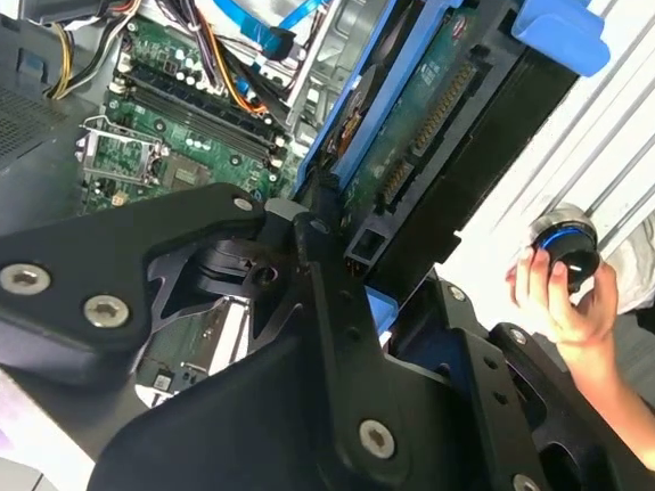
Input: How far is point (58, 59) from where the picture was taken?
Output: Roughly 39.6 centimetres.
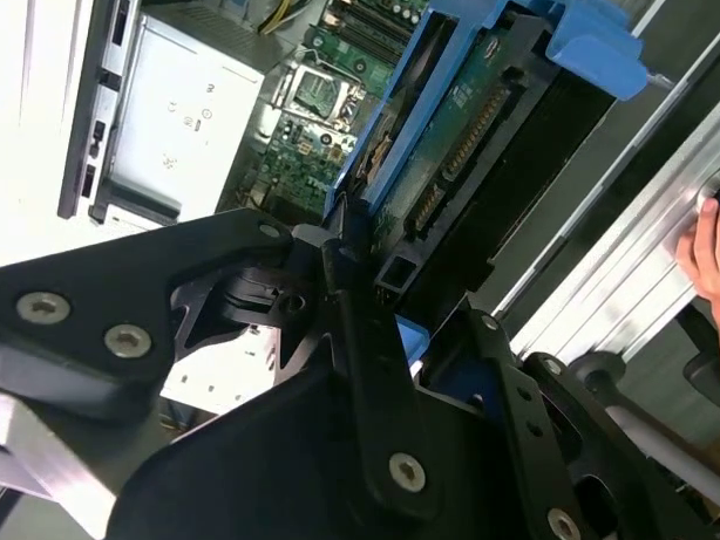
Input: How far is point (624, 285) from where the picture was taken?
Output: Roughly 56.1 centimetres.
